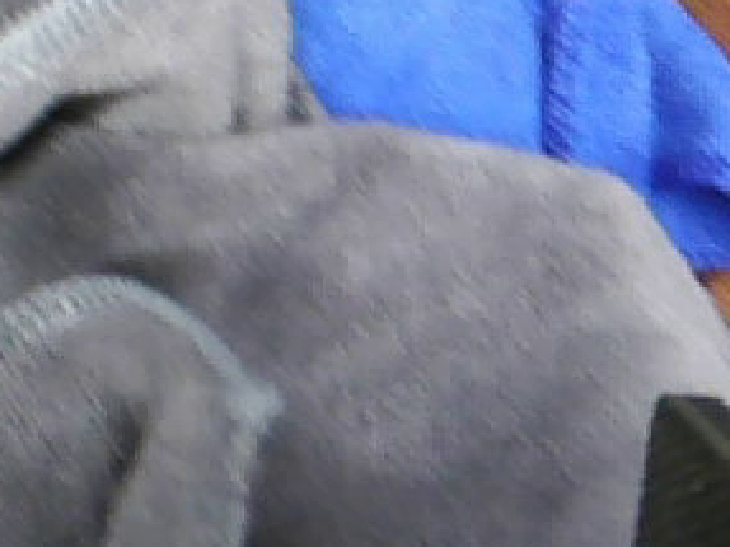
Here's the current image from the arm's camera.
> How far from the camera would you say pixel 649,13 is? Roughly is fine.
Pixel 649,13 sits about 23 cm away.
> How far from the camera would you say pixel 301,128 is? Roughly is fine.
Pixel 301,128 sits about 19 cm away.
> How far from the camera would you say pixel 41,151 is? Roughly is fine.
Pixel 41,151 sits about 18 cm away.
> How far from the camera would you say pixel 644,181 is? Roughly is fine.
Pixel 644,181 sits about 24 cm away.
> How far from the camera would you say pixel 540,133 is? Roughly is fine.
Pixel 540,133 sits about 23 cm away.
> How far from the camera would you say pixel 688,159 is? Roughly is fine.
Pixel 688,159 sits about 23 cm away.
